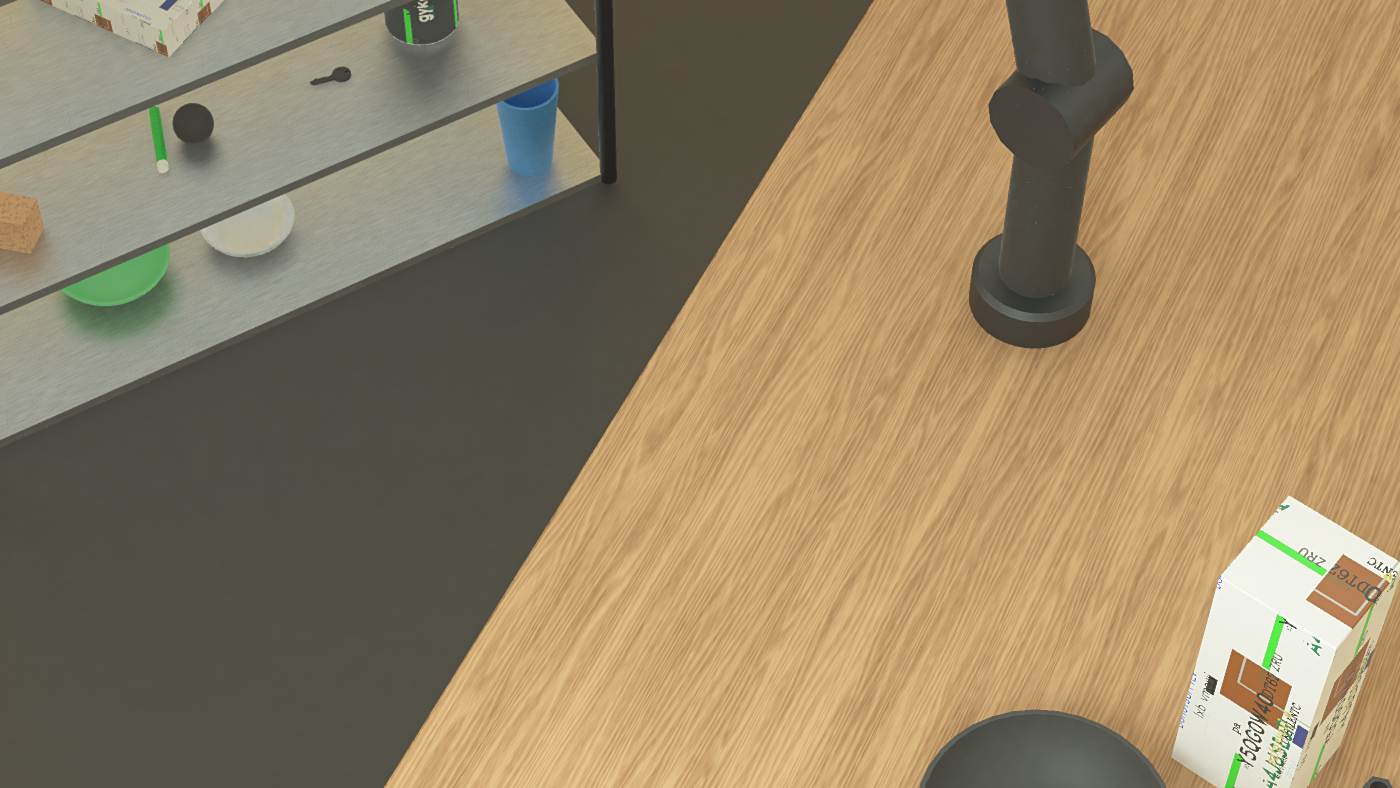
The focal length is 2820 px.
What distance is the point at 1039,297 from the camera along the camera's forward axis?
1.83 meters

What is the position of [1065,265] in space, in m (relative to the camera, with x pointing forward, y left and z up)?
(1.814, -0.235, 0.083)

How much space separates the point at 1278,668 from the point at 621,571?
16.52 inches

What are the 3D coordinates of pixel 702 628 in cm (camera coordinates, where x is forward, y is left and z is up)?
(171.2, -0.2, -14.2)

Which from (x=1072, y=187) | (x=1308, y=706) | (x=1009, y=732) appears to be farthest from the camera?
(x=1072, y=187)

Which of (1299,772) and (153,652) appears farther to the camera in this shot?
(153,652)

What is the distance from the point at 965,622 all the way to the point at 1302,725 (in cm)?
24.2

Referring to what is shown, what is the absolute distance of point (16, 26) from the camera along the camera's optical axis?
258.2 centimetres

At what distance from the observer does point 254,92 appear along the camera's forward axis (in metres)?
2.78

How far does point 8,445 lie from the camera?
2.75m

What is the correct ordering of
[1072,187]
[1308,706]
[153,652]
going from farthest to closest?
[153,652] > [1072,187] > [1308,706]

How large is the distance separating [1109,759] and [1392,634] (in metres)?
0.21

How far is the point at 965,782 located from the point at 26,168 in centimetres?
142.1

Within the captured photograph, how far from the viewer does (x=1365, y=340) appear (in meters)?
1.85

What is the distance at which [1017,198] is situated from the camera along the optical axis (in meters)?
1.77

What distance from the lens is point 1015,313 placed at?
1.82 m

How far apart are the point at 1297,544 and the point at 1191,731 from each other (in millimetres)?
157

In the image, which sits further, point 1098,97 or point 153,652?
point 153,652

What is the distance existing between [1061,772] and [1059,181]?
36.6 cm

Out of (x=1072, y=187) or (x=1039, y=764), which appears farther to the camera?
(x=1072, y=187)

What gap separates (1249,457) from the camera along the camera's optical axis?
70.64 inches

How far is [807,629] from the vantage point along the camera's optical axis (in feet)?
5.62

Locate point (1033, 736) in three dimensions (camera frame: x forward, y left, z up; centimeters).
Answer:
(163.7, -19.3, -19.9)
